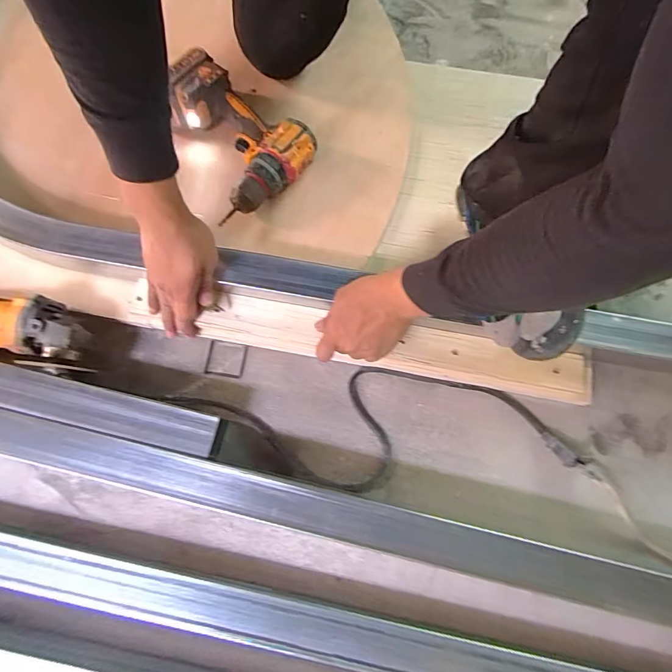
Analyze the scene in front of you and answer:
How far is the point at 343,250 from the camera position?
57.2 cm

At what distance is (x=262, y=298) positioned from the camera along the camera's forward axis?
0.535 metres

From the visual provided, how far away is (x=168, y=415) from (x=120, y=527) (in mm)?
144

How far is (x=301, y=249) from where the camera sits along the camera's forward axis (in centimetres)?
57.3

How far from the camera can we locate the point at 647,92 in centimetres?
18.0

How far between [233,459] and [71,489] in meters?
0.199

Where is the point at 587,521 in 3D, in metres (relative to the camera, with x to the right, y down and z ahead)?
(0.305, 0.225, 0.480)

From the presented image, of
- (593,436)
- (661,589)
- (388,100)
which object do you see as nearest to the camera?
(661,589)

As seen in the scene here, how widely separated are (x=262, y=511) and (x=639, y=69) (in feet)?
1.536

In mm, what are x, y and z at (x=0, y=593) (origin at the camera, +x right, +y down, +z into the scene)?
(-406, 311, 478)

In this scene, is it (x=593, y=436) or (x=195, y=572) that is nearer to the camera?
(x=195, y=572)

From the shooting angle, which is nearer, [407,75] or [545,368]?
[545,368]

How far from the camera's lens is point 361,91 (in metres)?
0.660

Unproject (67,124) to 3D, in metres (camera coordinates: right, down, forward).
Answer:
(-0.423, -0.334, 0.625)

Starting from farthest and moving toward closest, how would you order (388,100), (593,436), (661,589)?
1. (388,100)
2. (593,436)
3. (661,589)

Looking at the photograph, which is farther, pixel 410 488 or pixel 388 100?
pixel 388 100

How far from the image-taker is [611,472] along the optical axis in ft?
1.639

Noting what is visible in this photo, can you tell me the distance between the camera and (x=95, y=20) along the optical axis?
31.1 cm

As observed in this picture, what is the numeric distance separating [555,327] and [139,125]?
0.497 meters

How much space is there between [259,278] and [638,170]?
1.310ft

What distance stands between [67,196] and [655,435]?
0.882m

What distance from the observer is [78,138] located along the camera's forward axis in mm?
620

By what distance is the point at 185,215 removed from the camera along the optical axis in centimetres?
42.5
